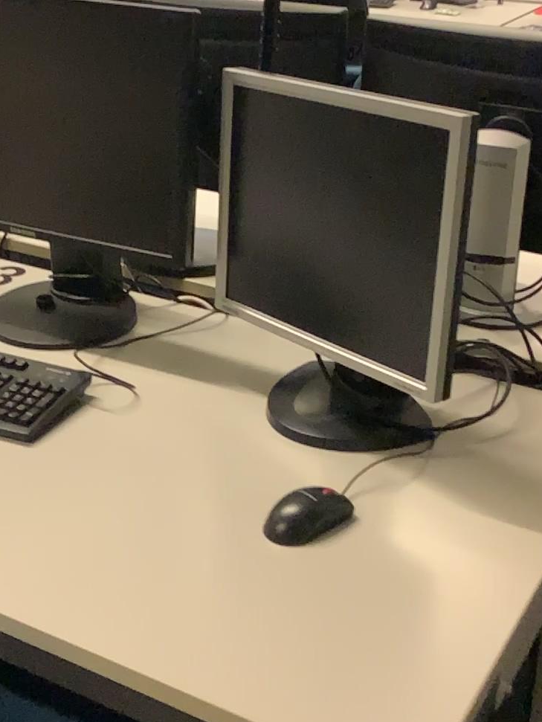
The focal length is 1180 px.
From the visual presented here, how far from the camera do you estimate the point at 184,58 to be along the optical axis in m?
1.62

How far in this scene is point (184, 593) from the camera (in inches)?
49.6

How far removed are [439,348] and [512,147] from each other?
0.81 feet

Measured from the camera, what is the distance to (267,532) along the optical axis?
1.34 m

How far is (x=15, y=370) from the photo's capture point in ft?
5.52

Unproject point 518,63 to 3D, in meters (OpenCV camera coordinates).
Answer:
(0.39, -0.47, 1.87)

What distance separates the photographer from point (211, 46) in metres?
1.70

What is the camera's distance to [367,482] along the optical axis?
1.48 metres

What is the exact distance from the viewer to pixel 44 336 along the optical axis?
5.99 feet

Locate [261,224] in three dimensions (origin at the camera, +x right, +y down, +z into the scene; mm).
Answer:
(-12, -184, 1602)

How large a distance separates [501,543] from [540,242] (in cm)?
75

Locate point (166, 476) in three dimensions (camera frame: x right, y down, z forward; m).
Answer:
(-0.13, 0.14, 1.46)

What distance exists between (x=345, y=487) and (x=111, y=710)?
38cm

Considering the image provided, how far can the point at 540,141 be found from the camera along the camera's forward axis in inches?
73.8

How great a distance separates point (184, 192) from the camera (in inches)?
65.8

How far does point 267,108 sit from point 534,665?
846mm
